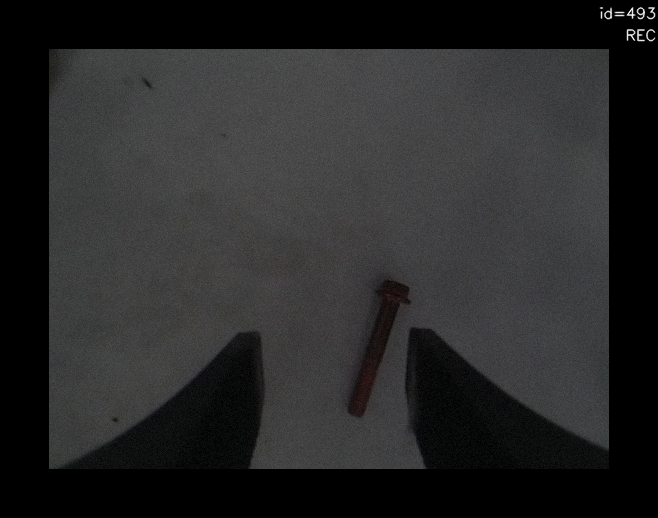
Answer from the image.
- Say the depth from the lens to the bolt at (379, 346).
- 0.244m
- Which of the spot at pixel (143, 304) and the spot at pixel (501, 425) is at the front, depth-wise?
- The spot at pixel (501, 425)
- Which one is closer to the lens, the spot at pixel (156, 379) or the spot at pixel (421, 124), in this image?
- The spot at pixel (156, 379)
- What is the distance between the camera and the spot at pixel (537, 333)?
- 0.281m
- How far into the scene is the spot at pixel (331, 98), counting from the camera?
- 0.282m
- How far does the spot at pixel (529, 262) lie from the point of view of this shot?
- 0.291m
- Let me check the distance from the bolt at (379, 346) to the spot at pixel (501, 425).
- 0.176m
